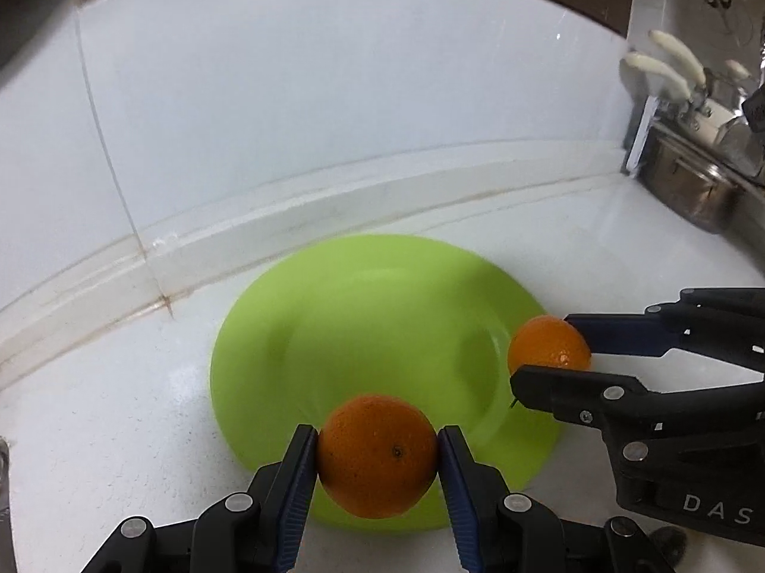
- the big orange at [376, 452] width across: 3.6 cm
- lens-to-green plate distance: 24.6 cm
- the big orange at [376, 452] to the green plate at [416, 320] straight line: 15.7 cm
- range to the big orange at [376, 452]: 9.9 cm
